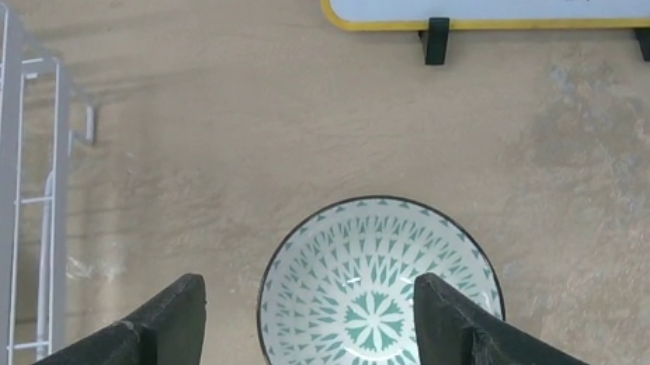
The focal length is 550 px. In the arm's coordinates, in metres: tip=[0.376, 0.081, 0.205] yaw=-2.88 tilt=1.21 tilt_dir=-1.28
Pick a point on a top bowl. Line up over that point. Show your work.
Top bowl: at (336, 291)
Where the gripper would land: (333, 347)
Offset right in the picture ≈ 0.003 m
Offset up in the picture ≈ 0.029 m
Picture right, in the arm's axes = (cos(yaw), sin(yaw)) = (cos(-2.88), sin(-2.88)) = (-0.966, -0.259)
Picture up, in the arm's axes = (-sin(yaw), cos(yaw)) = (0.259, -0.966)
Move = offset right × picture right + offset up × picture up = 0.003 × (-0.966, -0.259) + 0.029 × (0.259, -0.966) = (0.005, -0.029) m
Goal = tip + move = (0.376, 0.081) + (0.005, -0.029) = (0.381, 0.052) m
Length of the move = √(0.005² + (-0.029)²) = 0.029 m
Lined up already (within 0.02 m)? 0.029 ≥ 0.02, so no
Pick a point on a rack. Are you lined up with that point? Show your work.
Rack: at (4, 205)
Where the gripper would land: (333, 347)
Offset right in the picture ≈ -0.151 m
Offset up in the picture ≈ 0.059 m
Picture right, in the arm's axes = (cos(yaw), sin(yaw)) = (cos(-2.88), sin(-2.88)) = (-0.966, -0.259)
Picture up, in the arm's axes = (-sin(yaw), cos(yaw)) = (0.259, -0.966)
Move = offset right × picture right + offset up × picture up = -0.151 × (-0.966, -0.259) + 0.059 × (0.259, -0.966) = (0.161, -0.018) m
Goal = tip + move = (0.376, 0.081) + (0.161, -0.018) = (0.537, 0.063) m
Length of the move = √(0.161² + (-0.018)²) = 0.162 m
Lined up (within 0.02 m)? 0.162 ≥ 0.02, so no
